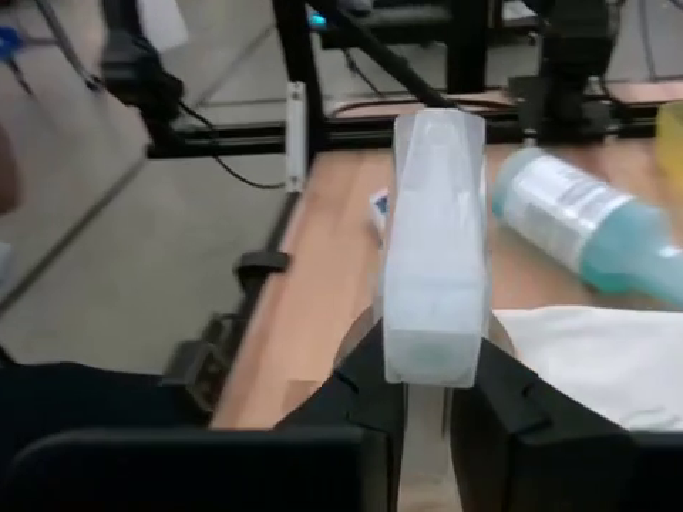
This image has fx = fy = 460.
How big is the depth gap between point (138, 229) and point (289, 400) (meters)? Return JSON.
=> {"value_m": 1.74}
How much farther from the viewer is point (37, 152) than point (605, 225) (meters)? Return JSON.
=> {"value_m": 2.56}
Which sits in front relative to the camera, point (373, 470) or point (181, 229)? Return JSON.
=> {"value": "point (373, 470)"}
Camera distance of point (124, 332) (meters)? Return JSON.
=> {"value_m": 1.65}
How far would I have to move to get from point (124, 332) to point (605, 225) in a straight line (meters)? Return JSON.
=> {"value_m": 1.62}
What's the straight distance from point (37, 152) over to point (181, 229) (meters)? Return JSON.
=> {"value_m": 1.52}
